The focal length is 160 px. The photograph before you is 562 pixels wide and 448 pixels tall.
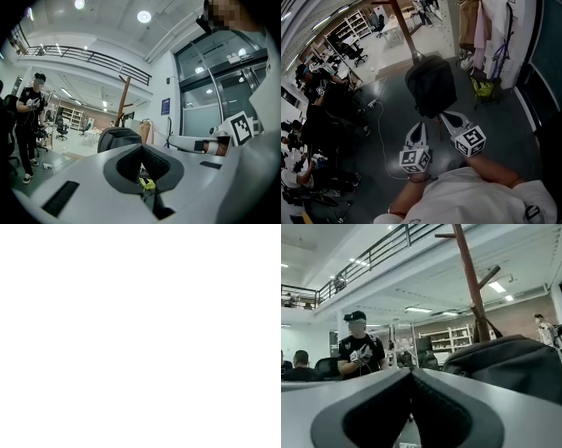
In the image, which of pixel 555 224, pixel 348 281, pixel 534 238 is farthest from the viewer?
pixel 348 281

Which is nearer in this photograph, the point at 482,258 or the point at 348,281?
the point at 482,258

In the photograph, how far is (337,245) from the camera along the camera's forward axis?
4.501 metres

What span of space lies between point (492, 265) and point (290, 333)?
24.641 ft

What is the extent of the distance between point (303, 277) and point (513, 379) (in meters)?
8.726

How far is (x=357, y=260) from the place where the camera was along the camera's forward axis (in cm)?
401.5

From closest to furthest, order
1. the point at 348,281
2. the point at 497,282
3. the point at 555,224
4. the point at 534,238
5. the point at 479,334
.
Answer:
the point at 479,334, the point at 555,224, the point at 534,238, the point at 497,282, the point at 348,281

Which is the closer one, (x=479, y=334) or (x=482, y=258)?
(x=479, y=334)

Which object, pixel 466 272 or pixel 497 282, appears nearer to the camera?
pixel 466 272

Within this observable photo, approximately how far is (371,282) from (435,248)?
1.756 m

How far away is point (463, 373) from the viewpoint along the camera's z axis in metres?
0.372

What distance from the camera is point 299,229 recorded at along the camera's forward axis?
391.6cm

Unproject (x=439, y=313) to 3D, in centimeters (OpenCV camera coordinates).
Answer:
(65.0, -82.2, 570.8)

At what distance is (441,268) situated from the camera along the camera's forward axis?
2509mm

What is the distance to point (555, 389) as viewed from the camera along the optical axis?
28.6 centimetres

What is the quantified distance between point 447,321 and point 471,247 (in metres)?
4.266

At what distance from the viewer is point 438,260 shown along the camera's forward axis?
224.1 cm

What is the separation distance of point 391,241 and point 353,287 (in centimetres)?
153.9

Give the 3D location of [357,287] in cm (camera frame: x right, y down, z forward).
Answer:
(-158.3, -113.0, 358.6)

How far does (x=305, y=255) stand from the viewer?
16.852ft

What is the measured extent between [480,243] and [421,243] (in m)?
1.001

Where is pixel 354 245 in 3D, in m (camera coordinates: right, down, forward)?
(-2.321, -2.955, 4.505)

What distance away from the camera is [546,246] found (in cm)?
247.2
